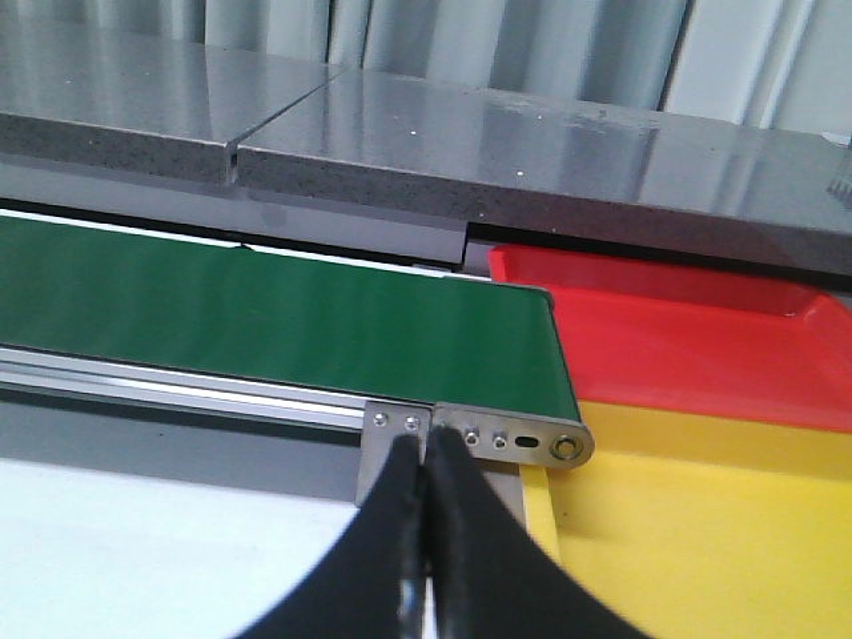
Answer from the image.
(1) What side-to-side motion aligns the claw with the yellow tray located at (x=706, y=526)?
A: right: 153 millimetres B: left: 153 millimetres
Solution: A
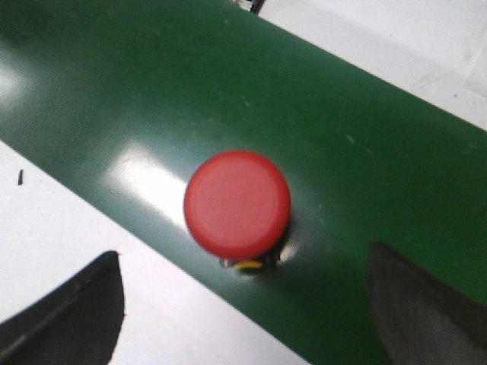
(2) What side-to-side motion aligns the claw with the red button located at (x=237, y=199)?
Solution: Left: 4 millimetres
